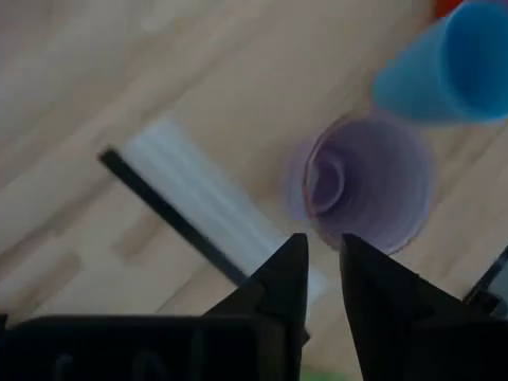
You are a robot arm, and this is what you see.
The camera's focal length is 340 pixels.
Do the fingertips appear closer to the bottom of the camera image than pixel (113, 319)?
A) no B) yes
A
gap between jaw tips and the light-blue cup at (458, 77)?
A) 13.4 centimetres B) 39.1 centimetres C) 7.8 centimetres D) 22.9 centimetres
D
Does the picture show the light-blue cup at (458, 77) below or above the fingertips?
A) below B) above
B
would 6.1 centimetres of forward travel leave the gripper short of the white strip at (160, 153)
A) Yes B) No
A
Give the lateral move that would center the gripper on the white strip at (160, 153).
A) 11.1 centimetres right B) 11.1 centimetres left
B
